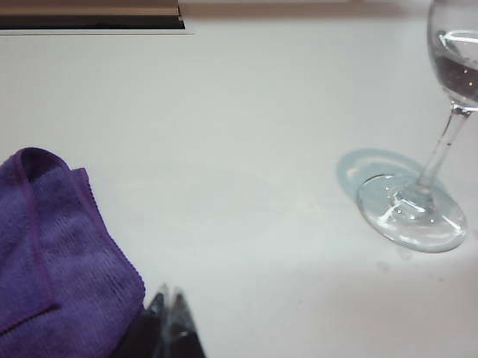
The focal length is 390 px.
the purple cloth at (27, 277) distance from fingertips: 15.6cm.
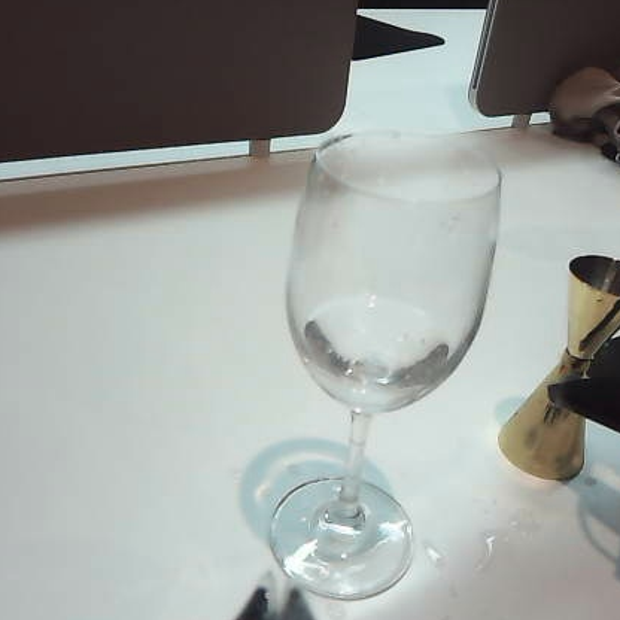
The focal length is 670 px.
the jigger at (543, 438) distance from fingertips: 32.4cm.
